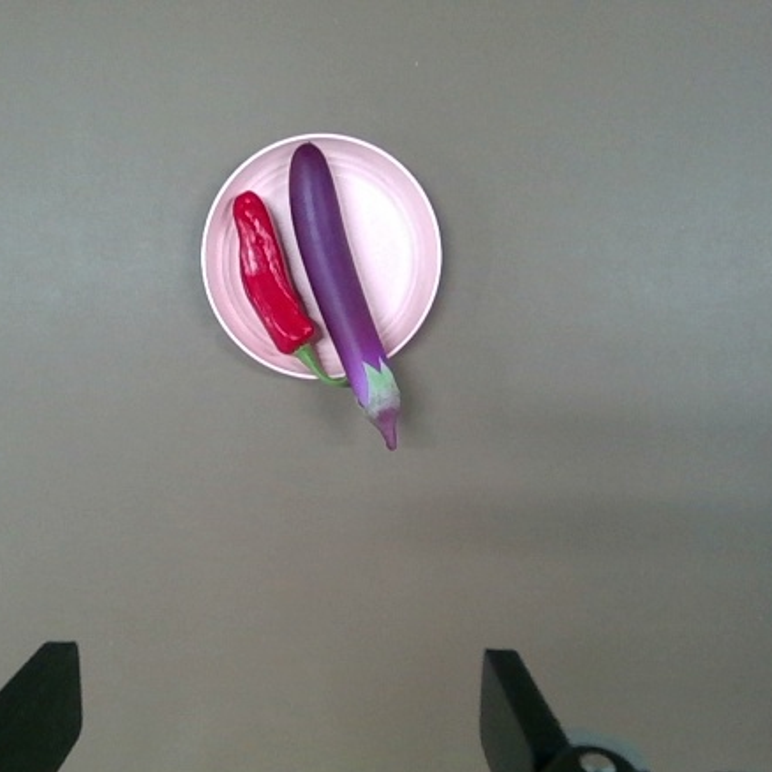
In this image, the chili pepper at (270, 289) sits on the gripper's left.
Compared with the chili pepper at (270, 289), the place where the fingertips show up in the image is lower.
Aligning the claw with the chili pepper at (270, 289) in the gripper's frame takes 3.5 cm left and 14.2 cm up.
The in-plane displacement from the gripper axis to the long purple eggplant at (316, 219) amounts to 0.3 cm right and 19.6 cm up.
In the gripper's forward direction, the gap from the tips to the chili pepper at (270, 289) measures 40.8 cm.
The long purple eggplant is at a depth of 54.1 cm.
